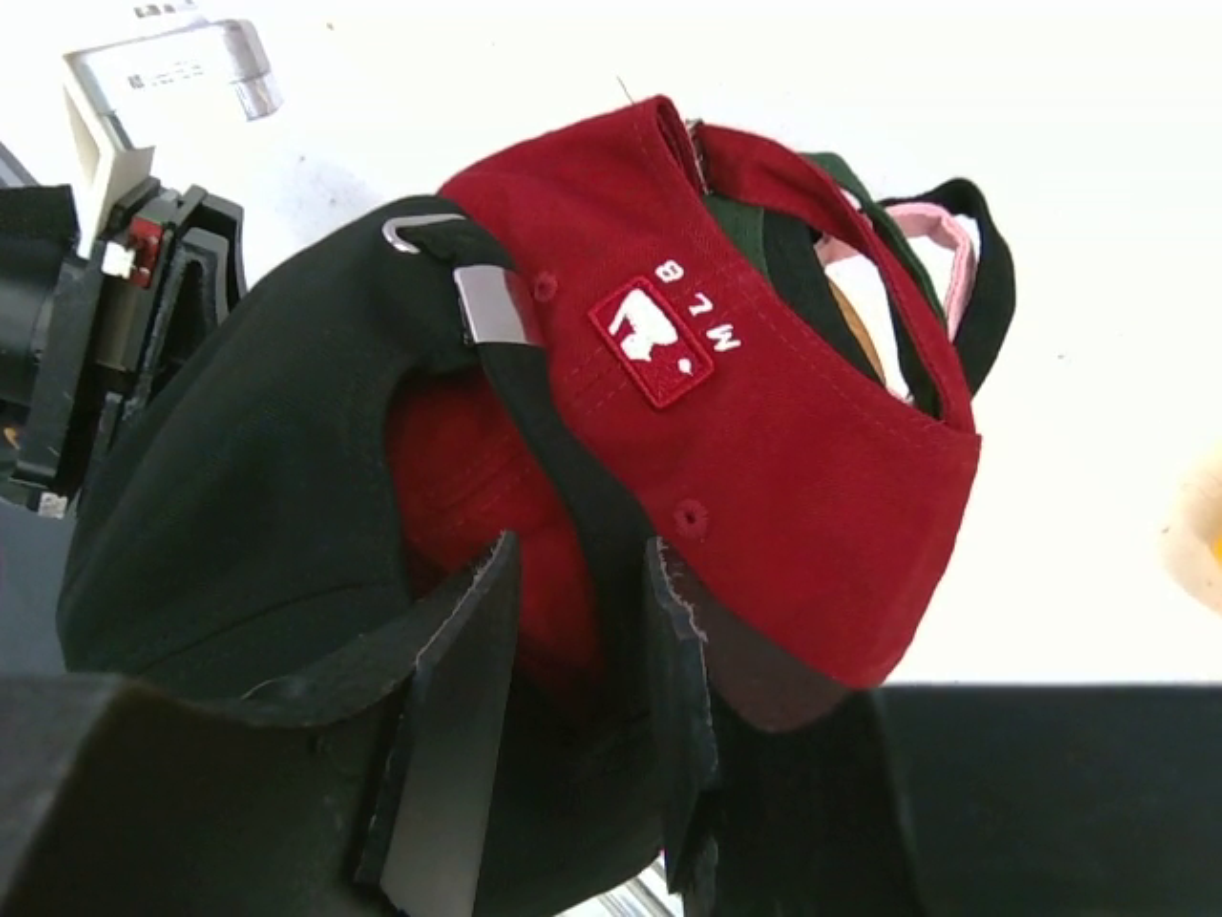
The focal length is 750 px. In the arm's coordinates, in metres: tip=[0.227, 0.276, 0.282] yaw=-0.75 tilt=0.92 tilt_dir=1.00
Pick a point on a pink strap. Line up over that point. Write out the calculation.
Pink strap: at (923, 220)
Going straight down, the gripper lands at: (588, 549)
Error right in the image ≈ 0.077 m
Error up in the image ≈ 0.086 m
Image right, in the arm's axes = (cos(yaw), sin(yaw)) = (cos(-0.75), sin(-0.75)) = (0.732, -0.682)
Image up, in the arm's axes = (-sin(yaw), cos(yaw)) = (0.682, 0.732)
Move = error right × image right + error up × image up = 0.077 × (0.732, -0.682) + 0.086 × (0.682, 0.732) = (0.115, 0.010) m
New position = tip + move = (0.227, 0.276) + (0.115, 0.010) = (0.342, 0.286) m
Distance to move = √(0.115² + 0.010²) = 0.115 m
Lined up to begin with (within 0.02 m)? 0.115 ≥ 0.02, so no
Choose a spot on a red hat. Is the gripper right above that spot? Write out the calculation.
Red hat: at (804, 488)
Going straight down, the gripper lands at: (588, 549)
Error right in the image ≈ 0.044 m
Error up in the image ≈ 0.014 m
Image right, in the arm's axes = (cos(yaw), sin(yaw)) = (cos(-0.75), sin(-0.75)) = (0.732, -0.682)
Image up, in the arm's axes = (-sin(yaw), cos(yaw)) = (0.682, 0.732)
Move = error right × image right + error up × image up = 0.044 × (0.732, -0.682) + 0.014 × (0.682, 0.732) = (0.042, -0.020) m
New position = tip + move = (0.227, 0.276) + (0.042, -0.020) = (0.269, 0.256) m
Distance to move = √(0.042² + (-0.020)²) = 0.047 m
Lined up (within 0.02 m)? 0.047 ≥ 0.02, so no
